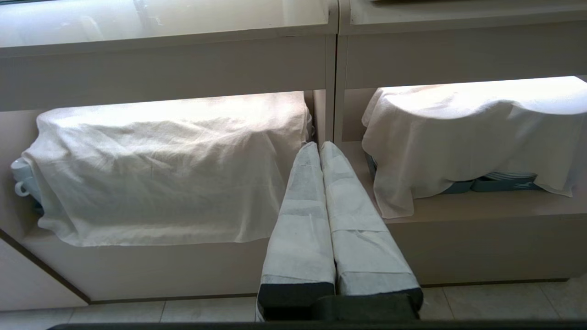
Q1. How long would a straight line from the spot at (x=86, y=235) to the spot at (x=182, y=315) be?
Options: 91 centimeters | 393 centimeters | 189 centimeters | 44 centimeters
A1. 44 centimeters

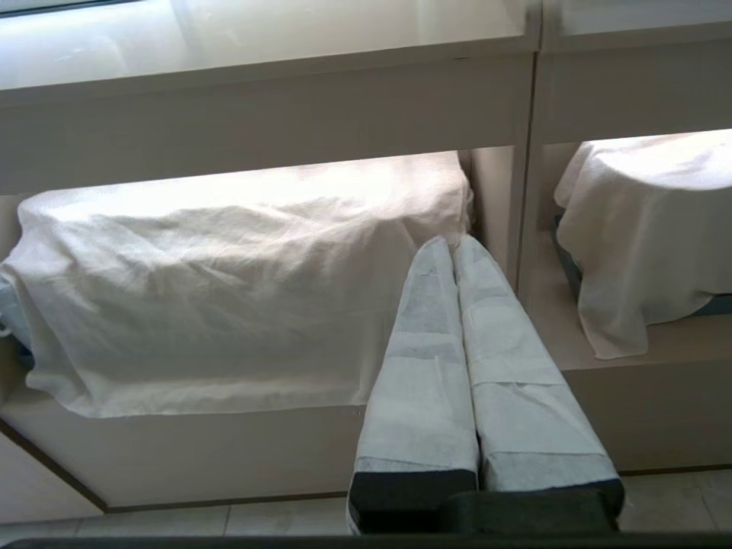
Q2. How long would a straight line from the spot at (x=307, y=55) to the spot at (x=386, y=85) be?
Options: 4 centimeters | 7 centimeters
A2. 7 centimeters

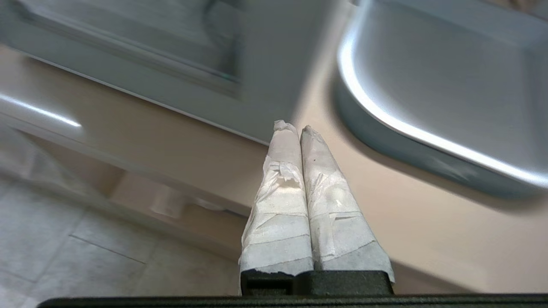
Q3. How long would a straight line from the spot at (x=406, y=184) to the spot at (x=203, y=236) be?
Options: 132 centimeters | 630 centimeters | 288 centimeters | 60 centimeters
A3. 60 centimeters

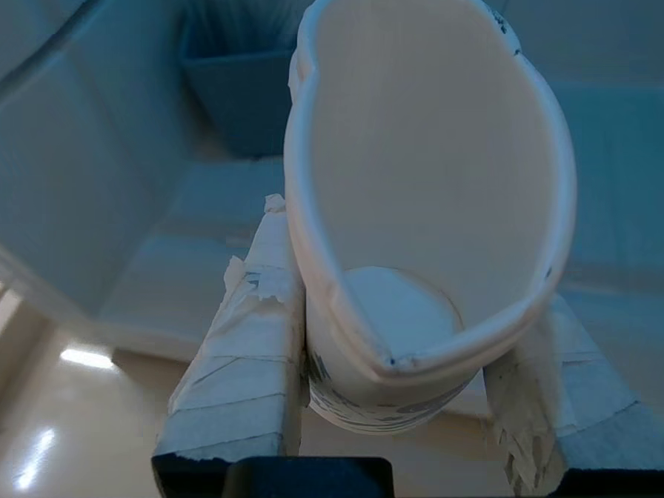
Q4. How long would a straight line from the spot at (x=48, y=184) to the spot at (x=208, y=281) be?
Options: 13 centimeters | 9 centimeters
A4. 9 centimeters

